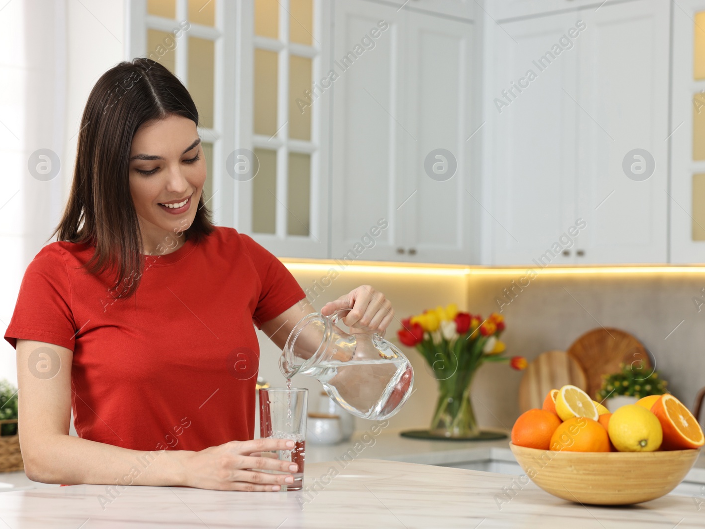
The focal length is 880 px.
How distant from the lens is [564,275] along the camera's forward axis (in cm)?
330

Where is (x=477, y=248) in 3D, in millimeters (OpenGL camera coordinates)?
(461, 59, -3264)

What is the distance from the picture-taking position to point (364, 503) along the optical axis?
1057 mm

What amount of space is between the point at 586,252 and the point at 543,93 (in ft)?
1.88

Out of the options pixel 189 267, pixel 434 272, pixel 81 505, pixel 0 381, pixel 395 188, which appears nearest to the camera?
pixel 81 505

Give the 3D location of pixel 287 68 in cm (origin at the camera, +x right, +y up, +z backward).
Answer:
(-20, 60, -268)

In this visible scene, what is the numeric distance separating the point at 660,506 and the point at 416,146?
208 cm

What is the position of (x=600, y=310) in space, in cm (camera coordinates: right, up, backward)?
(90, -17, -320)

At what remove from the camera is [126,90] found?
4.55ft

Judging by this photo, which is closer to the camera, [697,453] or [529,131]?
[697,453]

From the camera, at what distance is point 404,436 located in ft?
10.3

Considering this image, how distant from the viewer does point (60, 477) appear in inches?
48.2

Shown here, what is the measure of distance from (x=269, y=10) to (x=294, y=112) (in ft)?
1.01

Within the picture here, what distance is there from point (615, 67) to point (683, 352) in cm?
99

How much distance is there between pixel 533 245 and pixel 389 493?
2087mm

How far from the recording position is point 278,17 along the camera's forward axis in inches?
105

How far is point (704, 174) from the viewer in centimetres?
273

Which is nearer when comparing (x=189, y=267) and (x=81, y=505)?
(x=81, y=505)

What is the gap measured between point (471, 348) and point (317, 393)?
1.86 feet

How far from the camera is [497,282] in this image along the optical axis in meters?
3.51

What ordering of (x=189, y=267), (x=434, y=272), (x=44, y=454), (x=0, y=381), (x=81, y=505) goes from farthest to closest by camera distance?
1. (x=434, y=272)
2. (x=0, y=381)
3. (x=189, y=267)
4. (x=44, y=454)
5. (x=81, y=505)

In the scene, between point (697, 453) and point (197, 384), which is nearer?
point (697, 453)

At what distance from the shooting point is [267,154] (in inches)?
104
